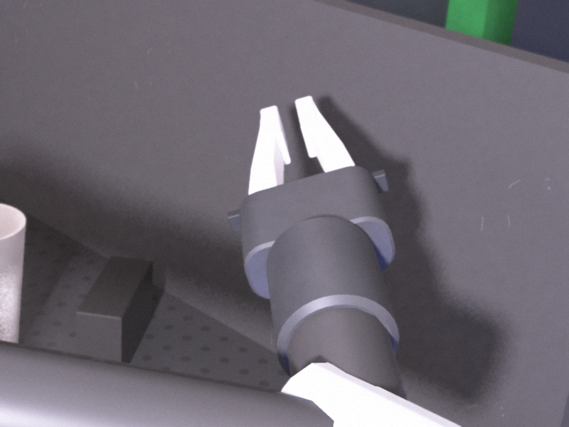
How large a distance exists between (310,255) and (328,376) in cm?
8.6

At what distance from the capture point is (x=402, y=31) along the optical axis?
65.3cm

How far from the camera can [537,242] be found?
631 mm

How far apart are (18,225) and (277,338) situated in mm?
387

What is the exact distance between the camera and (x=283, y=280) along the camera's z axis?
1.487 ft

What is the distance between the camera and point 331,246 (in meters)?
0.46

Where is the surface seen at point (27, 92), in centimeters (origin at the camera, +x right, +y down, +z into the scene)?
(-24.2, -11.4, 95.9)

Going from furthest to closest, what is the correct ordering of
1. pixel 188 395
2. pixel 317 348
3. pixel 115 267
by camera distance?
pixel 115 267, pixel 317 348, pixel 188 395

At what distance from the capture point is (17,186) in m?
1.02

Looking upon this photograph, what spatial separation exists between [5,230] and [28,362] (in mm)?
459

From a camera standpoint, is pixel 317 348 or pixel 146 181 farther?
pixel 146 181

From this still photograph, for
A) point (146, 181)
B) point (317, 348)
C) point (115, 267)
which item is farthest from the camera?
point (146, 181)

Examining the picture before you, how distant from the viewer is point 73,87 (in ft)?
2.98

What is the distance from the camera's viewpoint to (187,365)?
80.1 centimetres

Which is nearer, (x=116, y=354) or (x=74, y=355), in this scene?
(x=74, y=355)

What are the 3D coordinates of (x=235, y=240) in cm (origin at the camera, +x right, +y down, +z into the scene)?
(-3.9, 2.1, 81.9)

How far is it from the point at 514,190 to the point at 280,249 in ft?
0.71

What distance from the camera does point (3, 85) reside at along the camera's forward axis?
98.2 centimetres

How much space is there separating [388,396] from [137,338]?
465 millimetres

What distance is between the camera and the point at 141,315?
816 mm

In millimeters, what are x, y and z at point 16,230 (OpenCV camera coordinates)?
(-195, 12, 742)

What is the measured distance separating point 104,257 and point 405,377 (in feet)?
1.12

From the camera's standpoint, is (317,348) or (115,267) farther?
(115,267)
